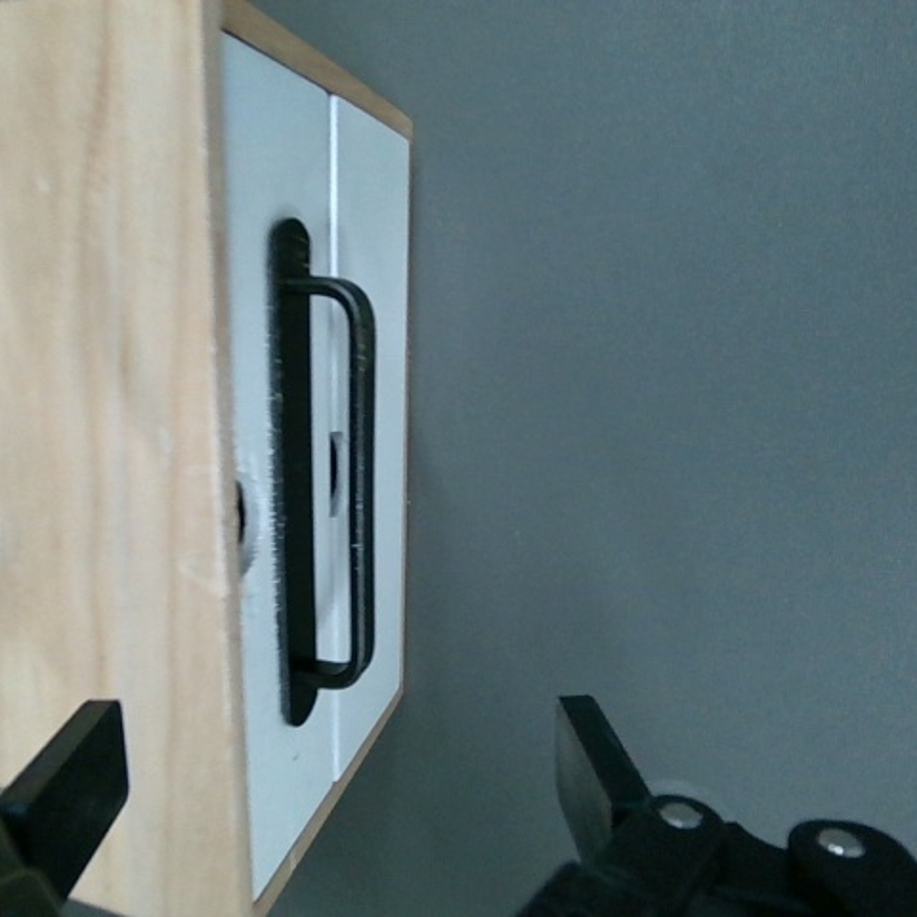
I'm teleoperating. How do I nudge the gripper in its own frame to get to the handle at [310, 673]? Left: 2.3 centimeters, down: 3.7 centimeters, forward: 14.4 centimeters
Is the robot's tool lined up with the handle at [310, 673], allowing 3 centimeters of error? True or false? False
